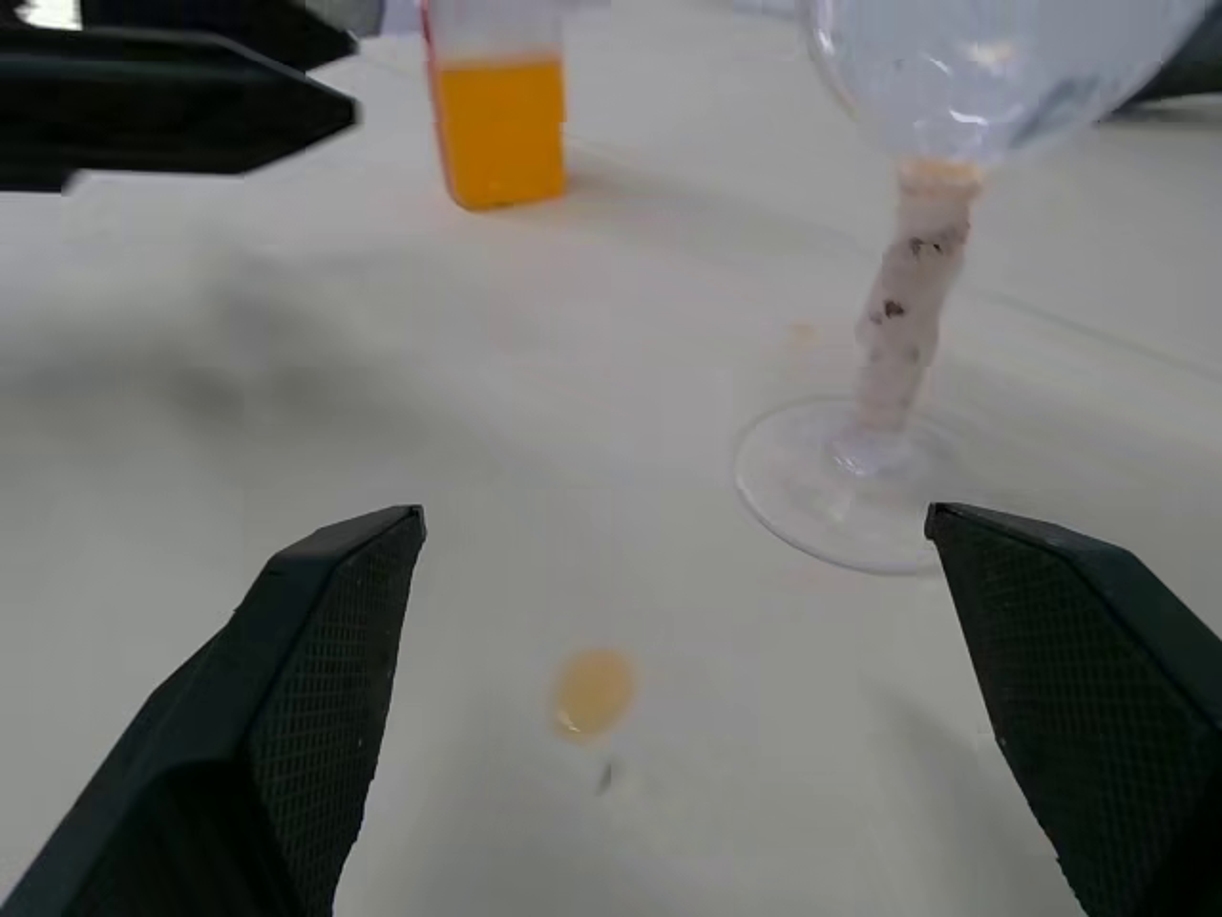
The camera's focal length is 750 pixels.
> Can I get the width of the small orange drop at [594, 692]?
16 mm.
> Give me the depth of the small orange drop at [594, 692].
159 mm.
